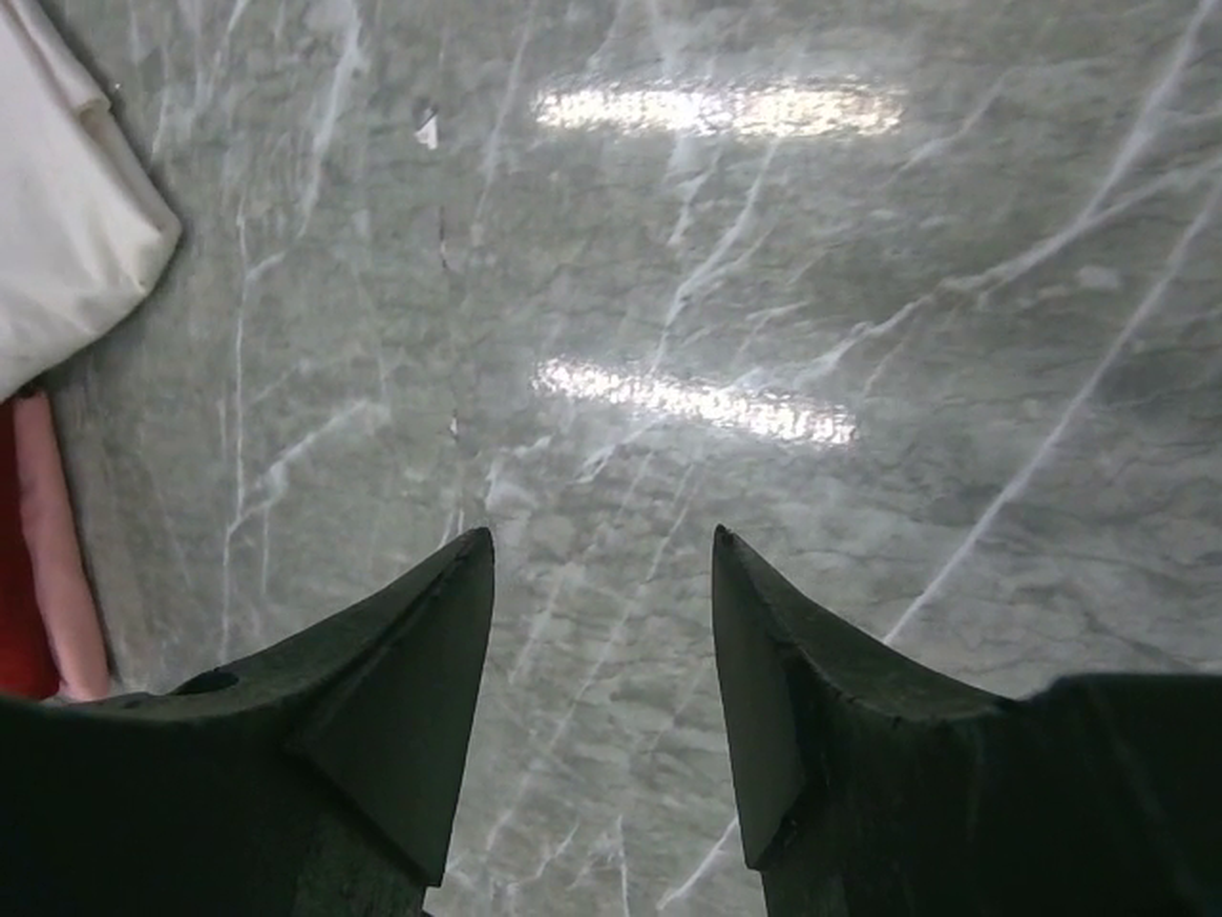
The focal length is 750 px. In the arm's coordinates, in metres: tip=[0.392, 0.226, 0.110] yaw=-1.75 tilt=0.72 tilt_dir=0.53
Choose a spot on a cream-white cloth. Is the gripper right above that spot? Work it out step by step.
Cream-white cloth: pixel (90, 230)
Where the gripper would land: (767, 421)
Gap right in the picture ≈ -0.315 m
Gap up in the picture ≈ 0.049 m
Picture right, in the arm's axes = (cos(yaw), sin(yaw)) = (cos(-1.75), sin(-1.75)) = (-0.178, -0.984)
Picture up, in the arm's axes = (-sin(yaw), cos(yaw)) = (0.984, -0.178)
Move = gap right × picture right + gap up × picture up = -0.315 × (-0.178, -0.984) + 0.049 × (0.984, -0.178) = (0.104, 0.301) m
Target = tip + move = (0.392, 0.226) + (0.104, 0.301) = (0.496, 0.527) m
Length of the move = √(0.104² + 0.301²) = 0.318 m
Lined up (within 0.02 m)? 0.318 ≥ 0.02, so no
